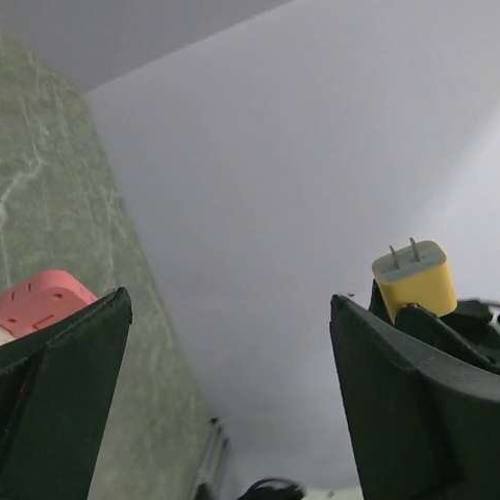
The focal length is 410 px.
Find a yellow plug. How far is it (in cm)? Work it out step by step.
Pixel: (411, 275)
Edge pixels: (380, 292), (449, 269)
Apparent span = sqrt((449 - 380)^2 + (292 - 269)^2) = 73 px
Real span ≈ 4.1 cm
Depth = focal length * real span / apparent span = 410 * 4.1 / 73 = 23.0 cm
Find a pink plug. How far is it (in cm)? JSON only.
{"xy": [49, 297], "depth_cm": 27.1}
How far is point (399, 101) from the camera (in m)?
0.76
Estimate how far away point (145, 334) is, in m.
0.65
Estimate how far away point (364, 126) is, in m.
0.77
